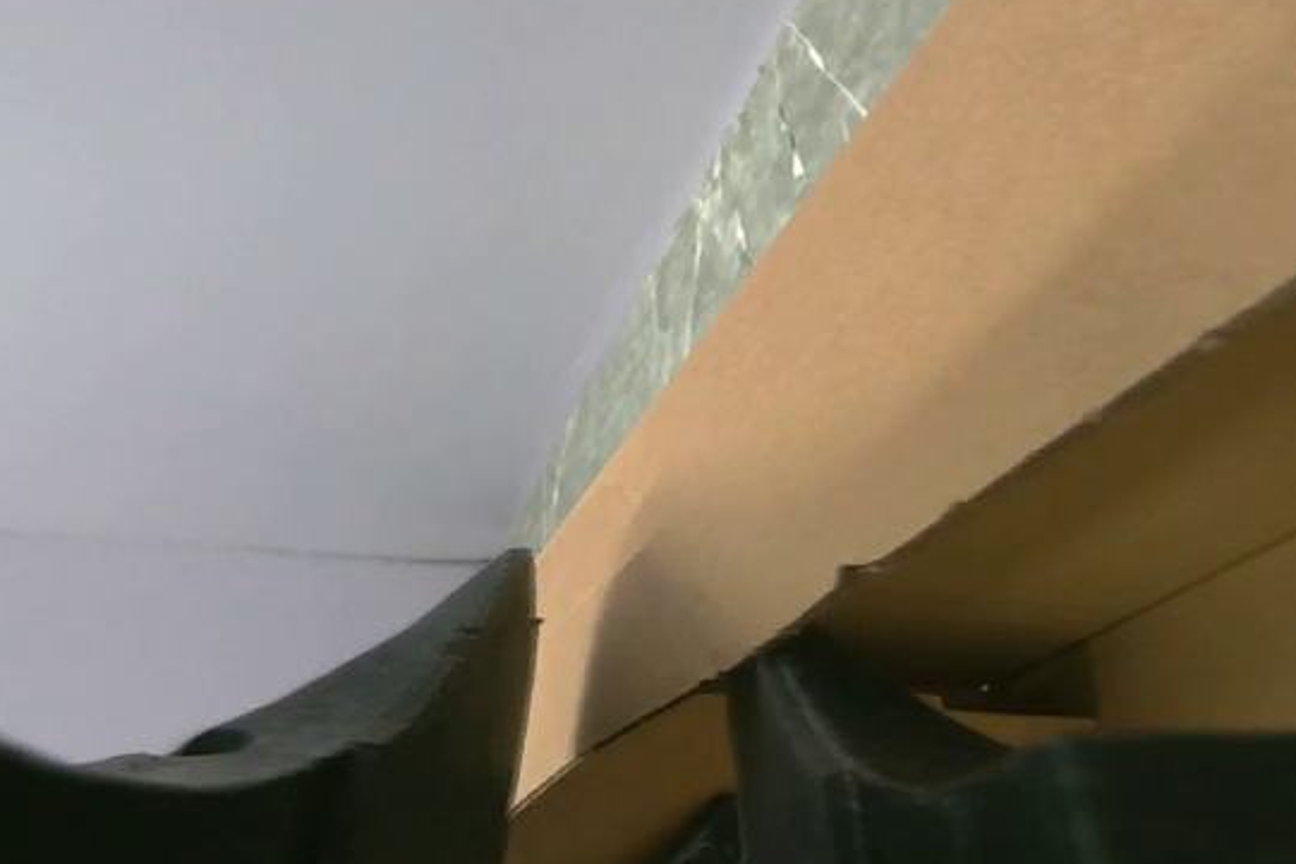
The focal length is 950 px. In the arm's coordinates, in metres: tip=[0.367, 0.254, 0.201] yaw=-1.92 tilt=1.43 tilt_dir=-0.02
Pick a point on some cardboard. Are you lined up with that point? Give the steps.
Cardboard: pixel (1146, 120)
Where the gripper would land if it went straight down: (637, 579)
Offset right in the image ~ 0.095 m
Offset up in the image ~ 0.021 m
Image right, in the arm's axes = (cos(yaw), sin(yaw)) = (cos(-1.92), sin(-1.92)) = (-0.342, -0.940)
Image up, in the arm's axes = (-sin(yaw), cos(yaw)) = (0.940, -0.342)
Move = offset right * image right + offset up * image up = 0.095 * (-0.342, -0.940) + 0.021 * (0.940, -0.342) = (-0.013, -0.096) m
Target = tip + move = (0.367, 0.254) + (-0.013, -0.096) = (0.354, 0.158) m
Length of the move = sqrt((-0.013)**2 + (-0.096)**2) = 0.097 m
Lined up (within 0.02 m)? 0.097 >= 0.02, so no
